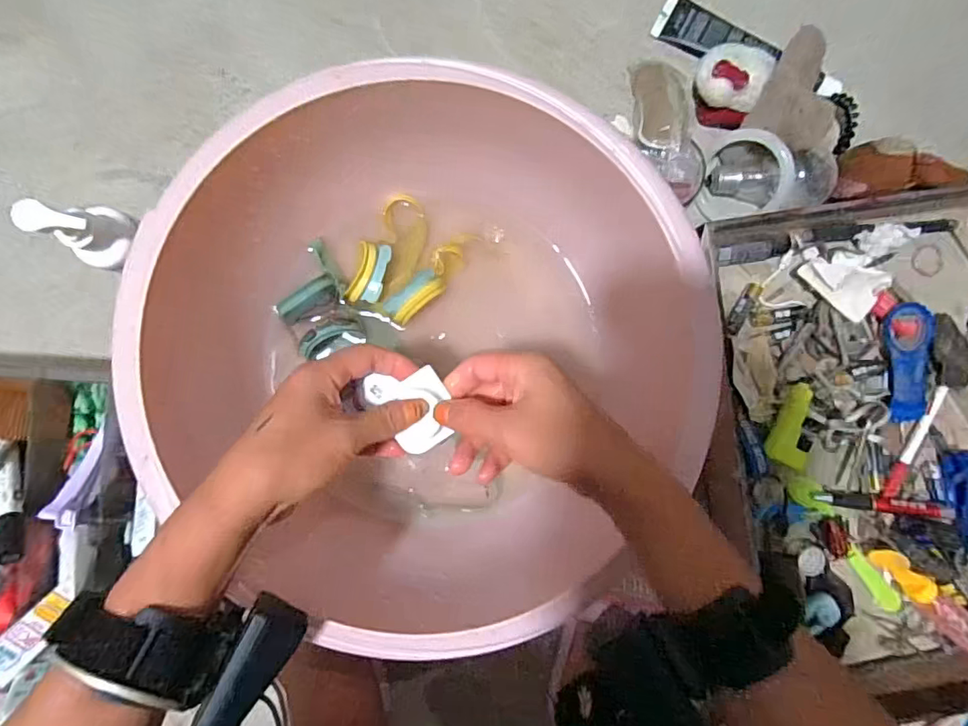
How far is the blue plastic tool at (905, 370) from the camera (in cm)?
46.9
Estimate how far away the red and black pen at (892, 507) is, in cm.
47.4
